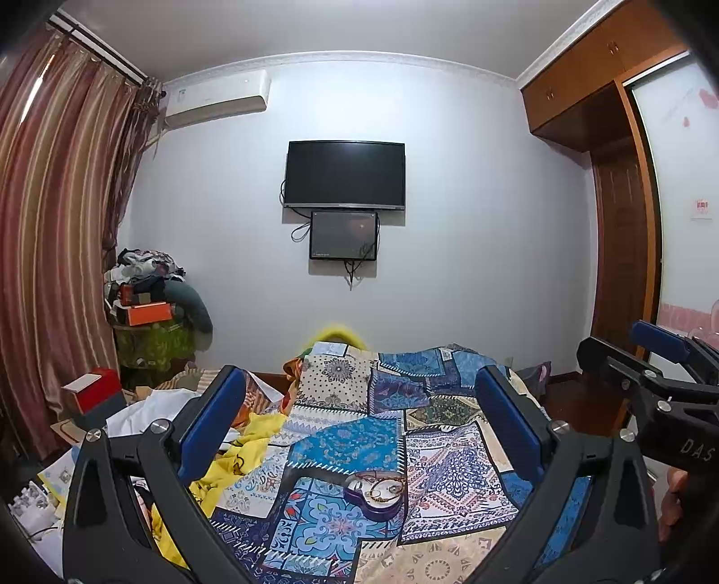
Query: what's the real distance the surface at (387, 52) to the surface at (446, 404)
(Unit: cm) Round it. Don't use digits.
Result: two hundred twenty-seven centimetres
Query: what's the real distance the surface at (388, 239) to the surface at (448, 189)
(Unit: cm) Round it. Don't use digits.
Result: fifty-four centimetres
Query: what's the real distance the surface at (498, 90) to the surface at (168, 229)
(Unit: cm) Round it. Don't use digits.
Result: two hundred eighty centimetres
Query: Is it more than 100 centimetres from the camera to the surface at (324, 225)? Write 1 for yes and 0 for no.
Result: 1
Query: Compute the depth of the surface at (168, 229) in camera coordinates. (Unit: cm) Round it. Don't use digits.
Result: one hundred sixty-three centimetres
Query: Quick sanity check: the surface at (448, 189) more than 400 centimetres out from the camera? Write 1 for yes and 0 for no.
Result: 0
